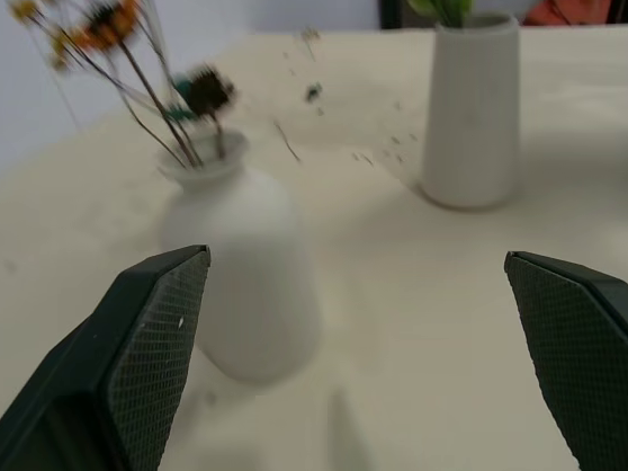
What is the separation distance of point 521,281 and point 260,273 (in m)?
0.138

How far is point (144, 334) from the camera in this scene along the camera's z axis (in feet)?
0.226

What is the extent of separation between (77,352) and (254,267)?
15.0 cm

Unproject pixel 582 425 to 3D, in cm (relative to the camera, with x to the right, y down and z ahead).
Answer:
(4.5, 3.2, 7.3)

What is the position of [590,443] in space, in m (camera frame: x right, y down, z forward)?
(0.045, 0.034, 0.071)

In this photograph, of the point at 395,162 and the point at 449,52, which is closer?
the point at 449,52

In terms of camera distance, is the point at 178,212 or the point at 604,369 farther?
the point at 178,212

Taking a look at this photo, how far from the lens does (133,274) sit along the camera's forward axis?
79 mm

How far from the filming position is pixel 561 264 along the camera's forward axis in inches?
3.45

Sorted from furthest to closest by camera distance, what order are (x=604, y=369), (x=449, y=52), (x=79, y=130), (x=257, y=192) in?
(x=79, y=130) → (x=449, y=52) → (x=257, y=192) → (x=604, y=369)

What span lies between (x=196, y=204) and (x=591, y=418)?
0.591ft

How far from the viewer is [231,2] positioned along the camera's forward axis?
79.3 cm

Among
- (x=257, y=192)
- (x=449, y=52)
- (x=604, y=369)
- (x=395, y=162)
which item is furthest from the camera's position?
(x=395, y=162)

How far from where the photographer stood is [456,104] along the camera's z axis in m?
0.320

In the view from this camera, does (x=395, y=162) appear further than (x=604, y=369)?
Yes

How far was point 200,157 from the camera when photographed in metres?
0.222

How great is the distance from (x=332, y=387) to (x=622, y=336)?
212mm

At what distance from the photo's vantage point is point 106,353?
6.2 cm

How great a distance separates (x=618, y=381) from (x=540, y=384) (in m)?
0.025

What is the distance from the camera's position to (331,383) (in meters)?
0.261

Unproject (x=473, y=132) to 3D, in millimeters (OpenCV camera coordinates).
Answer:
(117, -76, 323)

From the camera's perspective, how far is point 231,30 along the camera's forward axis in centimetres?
80.7

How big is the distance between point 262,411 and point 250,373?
0.074ft
